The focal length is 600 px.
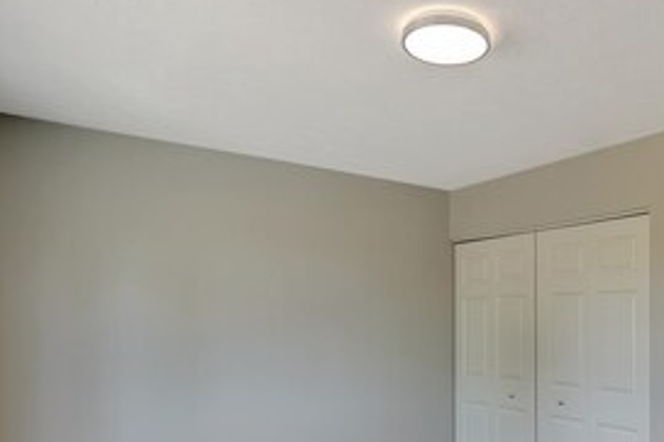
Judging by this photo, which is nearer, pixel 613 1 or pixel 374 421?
pixel 613 1

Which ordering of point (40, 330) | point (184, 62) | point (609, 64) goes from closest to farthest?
1. point (609, 64)
2. point (184, 62)
3. point (40, 330)

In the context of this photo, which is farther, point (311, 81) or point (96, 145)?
point (96, 145)

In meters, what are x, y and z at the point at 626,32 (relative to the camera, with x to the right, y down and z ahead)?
(1.00, -0.64, 1.99)

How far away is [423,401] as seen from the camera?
426cm

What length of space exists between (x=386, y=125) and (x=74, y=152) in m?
1.57

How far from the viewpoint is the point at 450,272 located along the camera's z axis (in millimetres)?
4526

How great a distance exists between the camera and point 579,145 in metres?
3.25

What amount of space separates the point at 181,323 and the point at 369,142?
4.74ft

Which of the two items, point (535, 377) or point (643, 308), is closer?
point (643, 308)

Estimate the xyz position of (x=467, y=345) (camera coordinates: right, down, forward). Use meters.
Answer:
(1.01, 0.92, 4.31)

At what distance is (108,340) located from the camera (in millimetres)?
3513

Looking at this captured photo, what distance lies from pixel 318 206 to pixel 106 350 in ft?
4.78

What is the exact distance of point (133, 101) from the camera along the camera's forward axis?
3.16 meters

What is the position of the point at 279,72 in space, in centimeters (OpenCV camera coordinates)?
(-15, -56, 265)

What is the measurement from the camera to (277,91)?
287 centimetres

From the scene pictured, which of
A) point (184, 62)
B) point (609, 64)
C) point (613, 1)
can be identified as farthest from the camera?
point (184, 62)

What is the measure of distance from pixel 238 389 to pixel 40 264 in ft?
3.76

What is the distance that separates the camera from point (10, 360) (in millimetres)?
3334

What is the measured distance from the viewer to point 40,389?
3.36 meters

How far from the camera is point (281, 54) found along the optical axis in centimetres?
249

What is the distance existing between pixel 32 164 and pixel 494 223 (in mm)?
2550

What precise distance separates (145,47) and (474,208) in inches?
95.8
